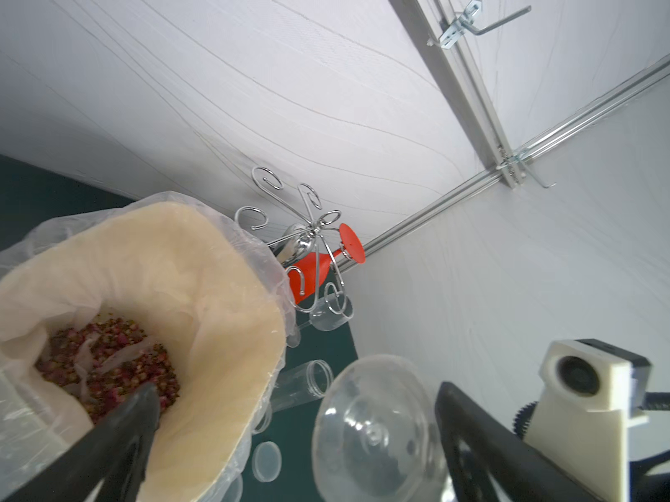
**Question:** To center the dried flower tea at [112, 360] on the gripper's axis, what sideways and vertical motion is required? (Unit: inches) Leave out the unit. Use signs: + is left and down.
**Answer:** +10.0, +8.8

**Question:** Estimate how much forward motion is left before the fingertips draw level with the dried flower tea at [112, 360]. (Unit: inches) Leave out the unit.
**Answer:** 8.5

